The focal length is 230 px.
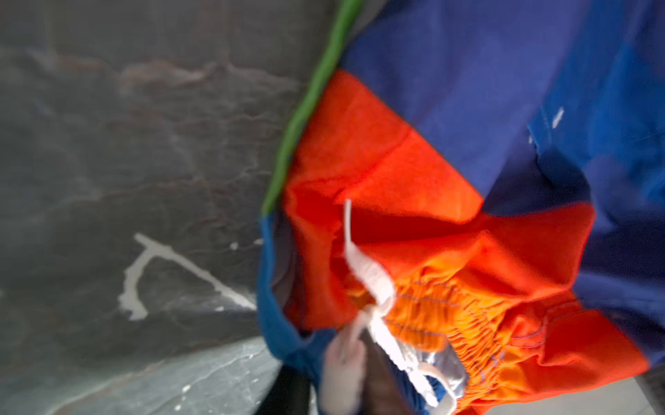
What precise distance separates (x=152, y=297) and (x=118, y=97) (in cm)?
4.7

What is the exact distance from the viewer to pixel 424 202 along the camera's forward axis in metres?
0.072

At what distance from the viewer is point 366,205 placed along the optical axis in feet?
0.228

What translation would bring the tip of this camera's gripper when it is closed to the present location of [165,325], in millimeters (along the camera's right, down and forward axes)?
(-48, -16, -26)

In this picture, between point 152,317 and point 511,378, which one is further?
point 511,378

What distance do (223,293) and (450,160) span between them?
0.077 m

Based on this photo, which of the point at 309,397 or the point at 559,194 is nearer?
the point at 309,397

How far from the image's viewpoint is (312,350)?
63mm

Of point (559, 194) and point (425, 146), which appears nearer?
point (425, 146)

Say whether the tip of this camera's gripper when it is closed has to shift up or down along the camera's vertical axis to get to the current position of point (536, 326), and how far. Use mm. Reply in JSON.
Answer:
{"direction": "down", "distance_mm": 25}

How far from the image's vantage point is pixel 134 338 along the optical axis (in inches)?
2.55

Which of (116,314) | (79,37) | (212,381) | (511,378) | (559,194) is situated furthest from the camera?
(511,378)

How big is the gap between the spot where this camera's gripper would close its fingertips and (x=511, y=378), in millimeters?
149

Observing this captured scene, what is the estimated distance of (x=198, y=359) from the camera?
0.080m

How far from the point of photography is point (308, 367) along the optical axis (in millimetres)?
62

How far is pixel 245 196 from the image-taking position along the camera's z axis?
62 mm

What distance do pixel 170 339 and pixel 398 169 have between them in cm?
8.3

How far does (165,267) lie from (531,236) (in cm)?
13.8

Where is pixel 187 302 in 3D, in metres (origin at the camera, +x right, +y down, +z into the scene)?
(-0.042, 0.028, 0.068)

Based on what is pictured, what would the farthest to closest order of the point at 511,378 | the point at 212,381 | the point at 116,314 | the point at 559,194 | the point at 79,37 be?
the point at 511,378 → the point at 559,194 → the point at 212,381 → the point at 116,314 → the point at 79,37

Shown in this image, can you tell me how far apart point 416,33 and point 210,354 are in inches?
4.28

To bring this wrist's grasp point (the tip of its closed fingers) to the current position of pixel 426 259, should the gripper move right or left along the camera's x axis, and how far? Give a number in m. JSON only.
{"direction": "right", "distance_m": 0.035}

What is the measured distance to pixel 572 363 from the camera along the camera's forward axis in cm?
14.9

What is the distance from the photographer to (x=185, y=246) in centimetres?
6.0

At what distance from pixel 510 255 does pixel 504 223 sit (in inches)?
0.51

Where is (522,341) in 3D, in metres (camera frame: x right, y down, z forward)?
(0.119, 0.084, 0.144)

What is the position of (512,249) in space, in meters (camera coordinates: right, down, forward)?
(0.079, 0.021, 0.101)
